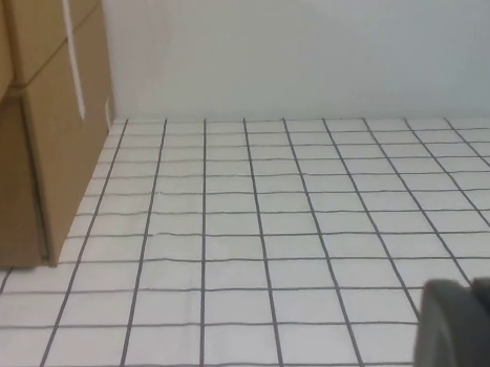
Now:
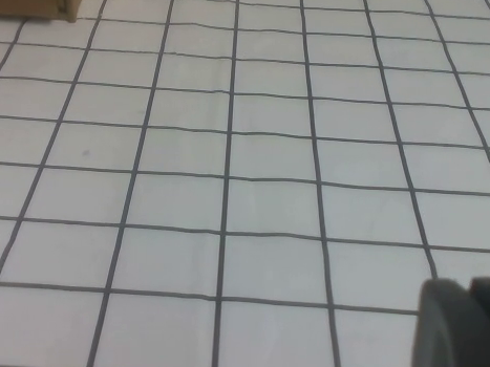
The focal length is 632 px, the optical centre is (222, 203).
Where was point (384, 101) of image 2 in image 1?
[342, 321]
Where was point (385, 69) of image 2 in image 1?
[341, 289]
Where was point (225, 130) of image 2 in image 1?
[197, 363]
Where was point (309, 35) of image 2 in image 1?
[269, 262]
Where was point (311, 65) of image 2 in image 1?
[273, 290]
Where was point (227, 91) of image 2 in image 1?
[198, 323]
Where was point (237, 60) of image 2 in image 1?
[206, 291]
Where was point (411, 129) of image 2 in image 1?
[370, 348]
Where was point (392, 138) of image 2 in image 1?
[354, 359]
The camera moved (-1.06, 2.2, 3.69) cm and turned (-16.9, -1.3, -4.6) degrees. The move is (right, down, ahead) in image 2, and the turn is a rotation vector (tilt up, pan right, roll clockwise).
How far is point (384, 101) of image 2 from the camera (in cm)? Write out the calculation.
Match in image 1: (342, 321)
Lens distortion: small
With the camera's turn undone = (342, 321) rotated by (16.9, 1.3, 4.6) degrees = (353, 143)
Disparity in y = 143 − 101 = 42 px
Pixels from centre = 143 − 203 = -60 px
Depth = (focal length × move down − pixels from centre × move ahead) / disparity = (632 × 2.2 − (-60) × 3.69) / 42 = (1390.4 − (-221.4)) / 42 = 1611.8 / 42 = 38.4 cm
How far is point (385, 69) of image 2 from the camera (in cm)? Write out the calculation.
Match in image 1: (341, 289)
Lens distortion: small
With the camera's turn undone = (341, 289) rotated by (16.9, 1.3, 4.6) degrees = (356, 111)
Disparity in y = 111 − 69 = 42 px
Pixels from centre = 111 − 203 = -92 px
Depth = (focal length × move down − pixels from centre × move ahead) / disparity = (632 × 2.2 − (-92) × 3.69) / 42 = (1390.4 − (-339.48)) / 42 = 1729.88 / 42 = 41.2 cm
